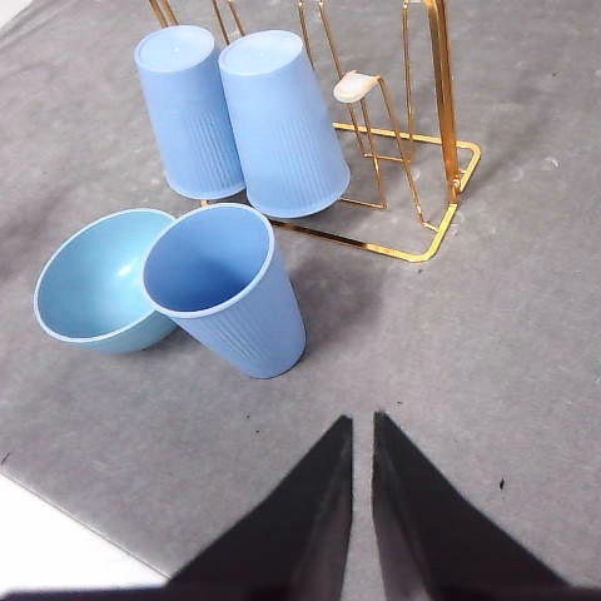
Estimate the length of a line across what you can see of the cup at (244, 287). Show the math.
Physical span ≈ 11.2 cm
Edge pixels: (165, 230), (304, 331)
Span in the image = √((304 - 165)² + (331 - 230)²) = 172 px
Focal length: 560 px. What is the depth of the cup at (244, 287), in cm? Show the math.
Distance from the camera = focal length × physical span / span in the image = 560 × 11.2 / 172 = 36.5 cm
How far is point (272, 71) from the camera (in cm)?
35.2
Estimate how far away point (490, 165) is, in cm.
46.8
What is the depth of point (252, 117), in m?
0.372
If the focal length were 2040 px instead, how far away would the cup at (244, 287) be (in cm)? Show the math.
Distance from the camera = focal length × physical span / span in the image = 2040 × 11.2 / 172 = 132.8 cm
